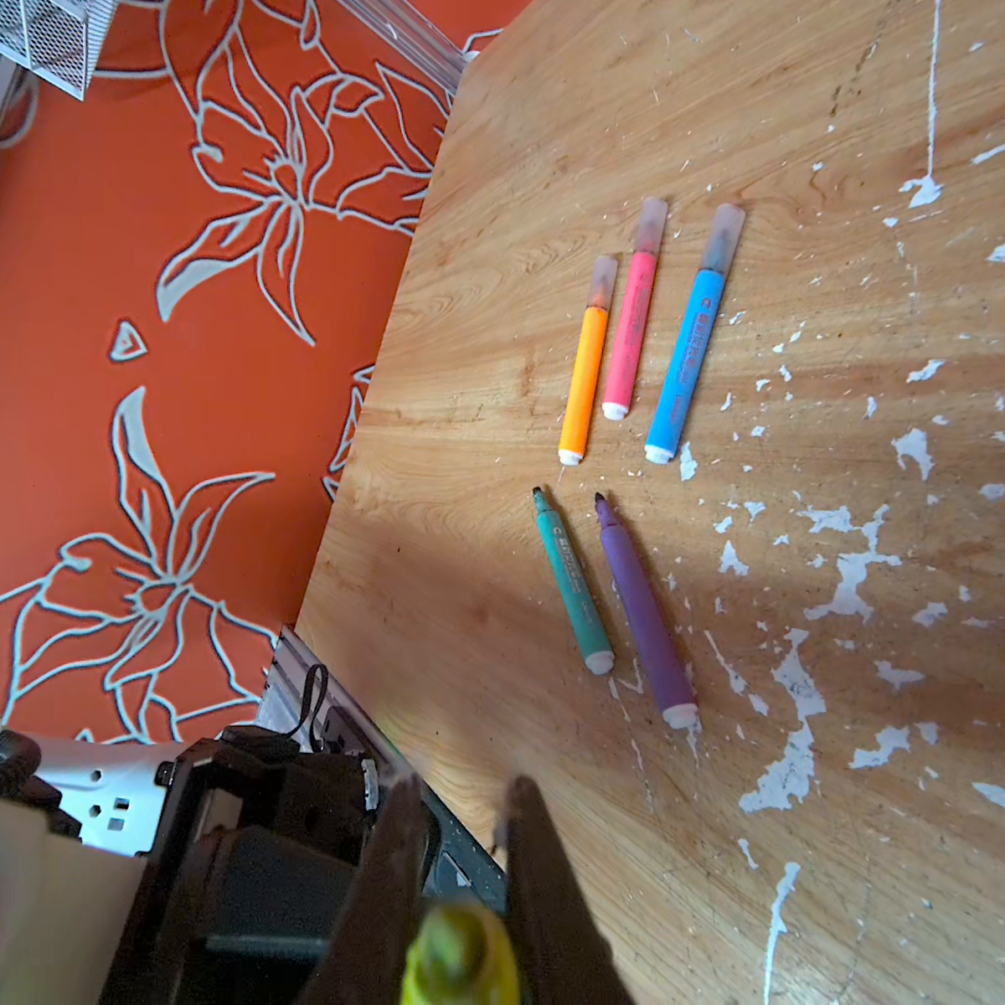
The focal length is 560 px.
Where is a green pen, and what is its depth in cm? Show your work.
Position in the image: (569, 574)
Opposite edges: (541, 490), (604, 673)
Size in pixels = √((604 − 541)² + (673 − 490)²) = 194 px
True size ≈ 11.6 cm
Depth = focal length × true size / size in pixels = 560 × 11.6 / 194 = 33.5 cm
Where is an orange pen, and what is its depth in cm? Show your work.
Position in the image: (586, 368)
Opposite edges: (569, 465), (607, 256)
Size in pixels = √((607 − 569)² + (465 − 256)²) = 212 px
True size ≈ 13.8 cm
Depth = focal length × true size / size in pixels = 560 × 13.8 / 212 = 36.5 cm
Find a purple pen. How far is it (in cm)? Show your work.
Position in the image: (659, 654)
Opposite edges: (596, 494), (687, 727)
Size in pixels = √((687 − 596)² + (727 − 494)²) = 250 px
True size ≈ 12.2 cm
Depth = focal length × true size / size in pixels = 560 × 12.2 / 250 = 27.3 cm
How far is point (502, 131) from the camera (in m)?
0.592
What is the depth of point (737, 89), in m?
0.337
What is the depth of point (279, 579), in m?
0.709
